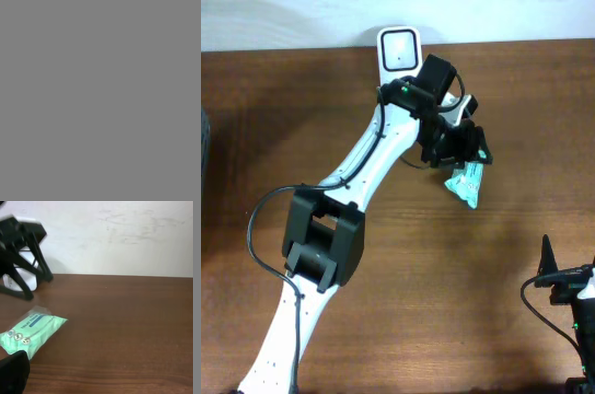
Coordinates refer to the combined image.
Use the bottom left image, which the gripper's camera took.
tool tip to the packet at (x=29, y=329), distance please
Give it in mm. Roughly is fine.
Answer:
I'd put it at 255 millimeters.
